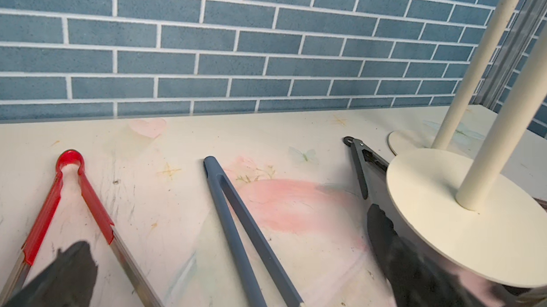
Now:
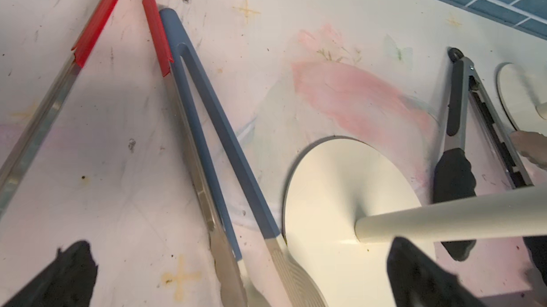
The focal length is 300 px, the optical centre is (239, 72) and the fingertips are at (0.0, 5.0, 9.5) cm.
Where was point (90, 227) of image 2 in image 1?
out of view
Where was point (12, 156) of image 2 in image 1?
out of view
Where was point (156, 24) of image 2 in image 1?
[96, 204]
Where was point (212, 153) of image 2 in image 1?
[161, 296]
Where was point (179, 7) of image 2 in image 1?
[110, 189]
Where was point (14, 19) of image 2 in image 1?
out of view
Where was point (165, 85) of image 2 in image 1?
[110, 250]
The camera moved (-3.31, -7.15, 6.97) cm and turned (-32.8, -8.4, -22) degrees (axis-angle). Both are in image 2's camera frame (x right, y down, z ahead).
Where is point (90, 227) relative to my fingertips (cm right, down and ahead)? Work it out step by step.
In image 1: out of view, so can't triangulate
Depth by eye ≈ 18.1 cm
Right of the camera ≈ -9.0 cm
Down from the camera ≈ 8.7 cm
From the fingertips = (right, down, depth) - fingertips = (-9.0, 8.7, 18.1) - (0.0, 5.0, 9.5) = (-9.0, 3.7, 8.6) cm
Would the fingertips close on that exact spot? no
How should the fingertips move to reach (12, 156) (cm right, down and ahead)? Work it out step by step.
In image 1: out of view, so can't triangulate
Depth by eye ≈ 18.3 cm
Right of the camera ≈ -13.9 cm
Down from the camera ≈ 4.7 cm
From the fingertips = (right, down, depth) - fingertips = (-13.9, 4.7, 18.3) - (0.0, 5.0, 9.5) = (-13.9, -0.3, 8.8) cm
Would the fingertips close on that exact spot? no
